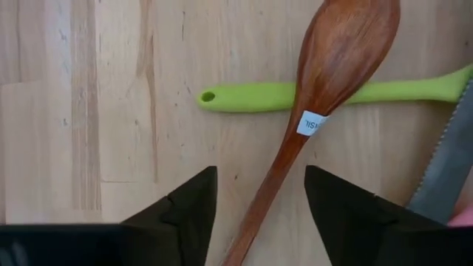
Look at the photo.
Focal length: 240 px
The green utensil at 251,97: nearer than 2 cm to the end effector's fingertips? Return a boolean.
False
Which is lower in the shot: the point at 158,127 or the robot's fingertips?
The robot's fingertips
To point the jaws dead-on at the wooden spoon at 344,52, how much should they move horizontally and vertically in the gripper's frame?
Right 3.9 cm; up 5.3 cm
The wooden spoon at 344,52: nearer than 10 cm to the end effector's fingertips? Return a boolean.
True
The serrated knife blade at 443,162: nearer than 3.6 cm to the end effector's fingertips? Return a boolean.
False
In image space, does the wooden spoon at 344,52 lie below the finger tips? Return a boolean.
False
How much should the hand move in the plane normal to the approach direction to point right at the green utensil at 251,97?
Left 0.3 cm; up 2.8 cm
